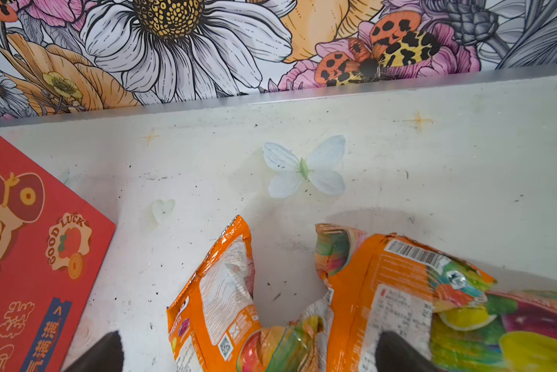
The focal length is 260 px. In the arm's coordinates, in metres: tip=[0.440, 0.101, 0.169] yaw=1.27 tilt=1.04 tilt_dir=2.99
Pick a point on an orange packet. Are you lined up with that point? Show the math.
Orange packet: at (247, 369)
Going straight down, the gripper lands at: (279, 355)
Offset right in the picture ≈ -0.020 m
Offset up in the picture ≈ -0.006 m
Picture right, in the arm's axes = (cos(yaw), sin(yaw)) = (cos(1.27), sin(1.27)) = (0.296, 0.955)
Picture up, in the arm's axes = (-sin(yaw), cos(yaw)) = (-0.955, 0.296)
Move = offset right × picture right + offset up × picture up = -0.020 × (0.296, 0.955) + (-0.006) × (-0.955, 0.296) = (0.000, -0.021) m
Target = tip + move = (0.440, 0.101) + (0.000, -0.021) = (0.440, 0.080) m
Length of the move = √(0.000² + (-0.021)²) = 0.021 m
Lined up (within 0.02 m)? 0.021 ≥ 0.02, so no
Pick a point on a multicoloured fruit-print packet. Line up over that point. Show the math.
Multicoloured fruit-print packet: at (523, 349)
Going straight down, the gripper lands at: (279, 355)
Offset right in the picture ≈ 0.146 m
Offset up in the picture ≈ 0.001 m
Picture right, in the arm's axes = (cos(yaw), sin(yaw)) = (cos(1.27), sin(1.27)) = (0.296, 0.955)
Picture up, in the arm's axes = (-sin(yaw), cos(yaw)) = (-0.955, 0.296)
Move = offset right × picture right + offset up × picture up = 0.146 × (0.296, 0.955) + 0.001 × (-0.955, 0.296) = (0.042, 0.140) m
Target = tip + move = (0.440, 0.101) + (0.042, 0.140) = (0.482, 0.241) m
Length of the move = √(0.042² + 0.140²) = 0.146 m
Already lined up (within 0.02 m)? 0.146 ≥ 0.02, so no
